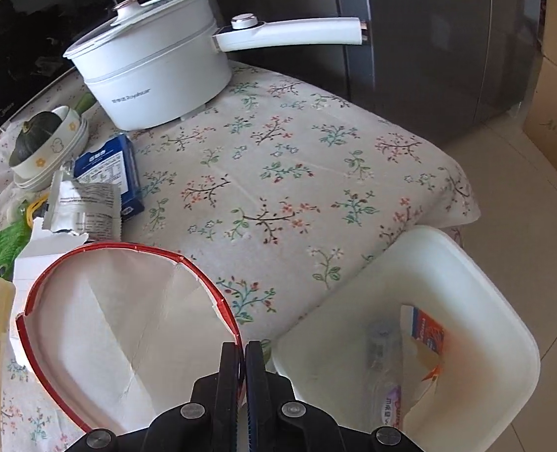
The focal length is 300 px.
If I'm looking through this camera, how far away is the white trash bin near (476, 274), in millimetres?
That's 262 millimetres.
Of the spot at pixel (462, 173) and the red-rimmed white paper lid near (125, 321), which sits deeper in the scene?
Farther: the spot at pixel (462, 173)
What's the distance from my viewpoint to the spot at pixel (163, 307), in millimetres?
117 millimetres.
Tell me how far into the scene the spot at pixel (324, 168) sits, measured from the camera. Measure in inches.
Approximately 12.0 inches.
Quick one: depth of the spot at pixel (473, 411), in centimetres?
Roughly 24.7 centimetres.
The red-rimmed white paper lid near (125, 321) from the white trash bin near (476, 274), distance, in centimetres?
Around 30.9 centimetres.
